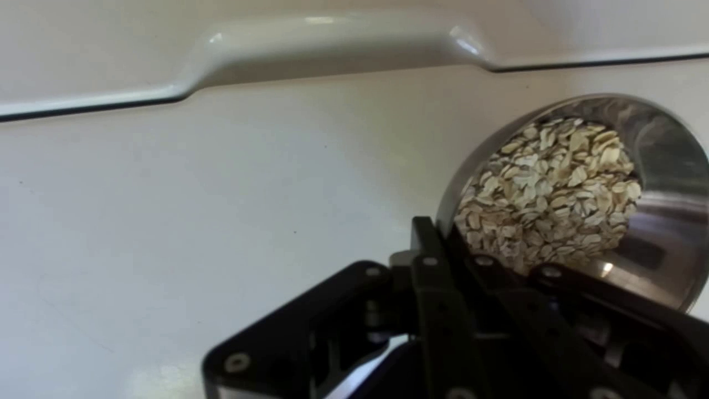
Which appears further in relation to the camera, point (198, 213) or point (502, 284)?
point (198, 213)

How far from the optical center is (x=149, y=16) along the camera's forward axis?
7.43 inches

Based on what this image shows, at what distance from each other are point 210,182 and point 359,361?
0.129m

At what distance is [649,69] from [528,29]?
79 millimetres

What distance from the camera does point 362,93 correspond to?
0.210 m

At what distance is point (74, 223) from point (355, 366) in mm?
165

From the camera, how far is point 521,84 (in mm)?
222

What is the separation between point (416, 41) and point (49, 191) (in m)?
0.196

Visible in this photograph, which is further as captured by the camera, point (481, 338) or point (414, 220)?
point (414, 220)

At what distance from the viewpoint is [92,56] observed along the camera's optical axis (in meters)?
0.188

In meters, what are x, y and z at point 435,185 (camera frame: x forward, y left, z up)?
(0.224, -0.043, 0.008)

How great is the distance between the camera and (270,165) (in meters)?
0.209

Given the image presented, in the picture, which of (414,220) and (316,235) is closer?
(414,220)

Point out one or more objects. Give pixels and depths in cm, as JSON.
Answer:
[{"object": "silver bowl", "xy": [670, 161], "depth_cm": 16.8}]

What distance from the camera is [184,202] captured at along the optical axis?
0.673 feet

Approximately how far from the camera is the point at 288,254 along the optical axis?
21.8 centimetres

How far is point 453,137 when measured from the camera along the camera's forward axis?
22.1cm

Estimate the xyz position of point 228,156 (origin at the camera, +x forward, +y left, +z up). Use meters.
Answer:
(0.205, 0.065, 0.022)
